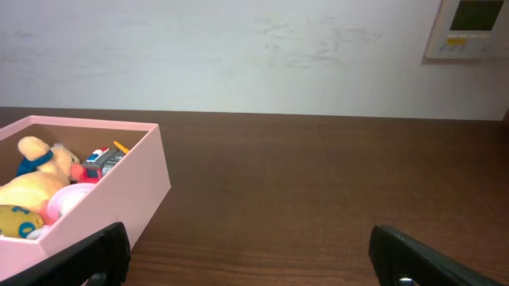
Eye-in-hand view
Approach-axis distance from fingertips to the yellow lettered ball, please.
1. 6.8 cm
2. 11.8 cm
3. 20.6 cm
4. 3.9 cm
2
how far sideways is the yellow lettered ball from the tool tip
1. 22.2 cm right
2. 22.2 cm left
2
